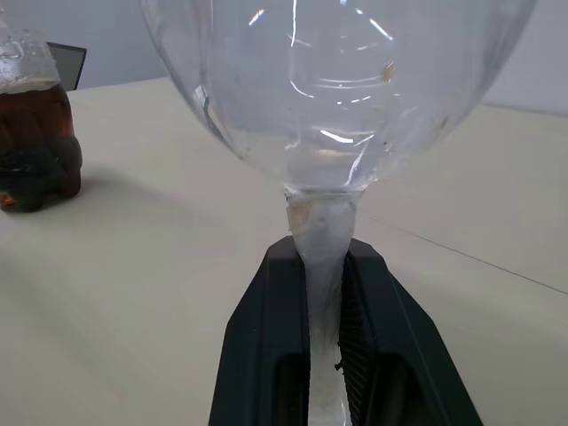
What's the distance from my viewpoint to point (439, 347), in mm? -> 63
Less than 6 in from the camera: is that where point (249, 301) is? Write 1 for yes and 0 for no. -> 1
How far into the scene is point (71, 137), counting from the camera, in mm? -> 274
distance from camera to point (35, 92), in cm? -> 24.2
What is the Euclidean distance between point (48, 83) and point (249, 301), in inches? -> 10.4
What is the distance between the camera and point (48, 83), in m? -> 0.249
